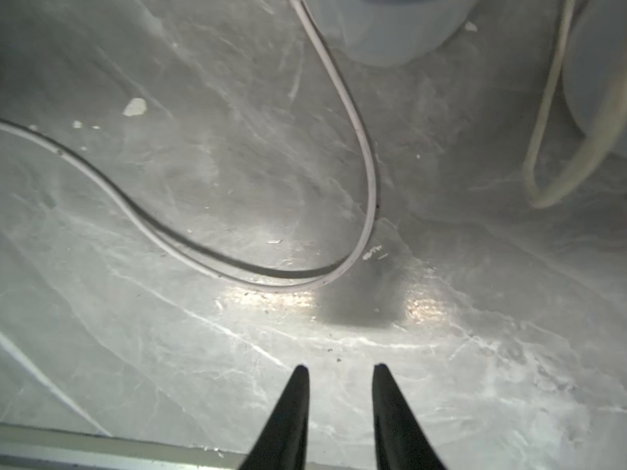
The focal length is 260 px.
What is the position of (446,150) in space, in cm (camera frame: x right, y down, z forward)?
(6.7, -4.0, 12.7)

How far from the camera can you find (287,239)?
0.481ft

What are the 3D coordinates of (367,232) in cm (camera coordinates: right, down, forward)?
(2.9, -0.1, 13.7)

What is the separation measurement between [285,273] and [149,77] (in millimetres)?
121

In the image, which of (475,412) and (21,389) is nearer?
(475,412)

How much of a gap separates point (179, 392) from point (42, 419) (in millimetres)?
100

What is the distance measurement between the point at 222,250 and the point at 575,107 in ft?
0.626

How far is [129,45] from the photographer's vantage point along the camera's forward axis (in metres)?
0.145

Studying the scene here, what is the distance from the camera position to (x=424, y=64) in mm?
123

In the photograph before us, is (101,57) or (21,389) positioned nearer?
(101,57)

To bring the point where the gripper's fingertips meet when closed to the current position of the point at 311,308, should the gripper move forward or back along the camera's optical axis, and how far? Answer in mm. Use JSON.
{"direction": "forward", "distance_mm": 54}

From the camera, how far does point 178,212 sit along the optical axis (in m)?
0.154

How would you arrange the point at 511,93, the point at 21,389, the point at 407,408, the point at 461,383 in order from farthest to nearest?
the point at 21,389
the point at 461,383
the point at 511,93
the point at 407,408

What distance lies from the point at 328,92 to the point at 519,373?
0.174m

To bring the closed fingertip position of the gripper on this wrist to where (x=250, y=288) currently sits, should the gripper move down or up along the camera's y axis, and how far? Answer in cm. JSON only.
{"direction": "up", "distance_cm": 2.0}

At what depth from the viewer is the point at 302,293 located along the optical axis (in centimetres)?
15.0

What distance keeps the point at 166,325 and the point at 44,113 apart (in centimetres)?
13.0

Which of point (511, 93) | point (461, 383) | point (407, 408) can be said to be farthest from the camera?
point (461, 383)

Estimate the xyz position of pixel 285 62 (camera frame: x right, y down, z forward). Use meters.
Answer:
(-0.014, -0.082, 0.133)

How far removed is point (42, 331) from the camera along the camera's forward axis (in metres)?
0.180

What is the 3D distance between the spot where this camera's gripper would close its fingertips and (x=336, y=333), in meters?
0.055

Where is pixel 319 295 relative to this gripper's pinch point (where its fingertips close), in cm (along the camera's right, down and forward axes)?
(-0.4, -1.7, 5.3)

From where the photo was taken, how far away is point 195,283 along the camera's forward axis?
0.159m

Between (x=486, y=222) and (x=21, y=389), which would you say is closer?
(x=486, y=222)

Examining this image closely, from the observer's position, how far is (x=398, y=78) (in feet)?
0.412

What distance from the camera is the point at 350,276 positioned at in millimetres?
144

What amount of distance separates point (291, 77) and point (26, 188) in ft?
0.548
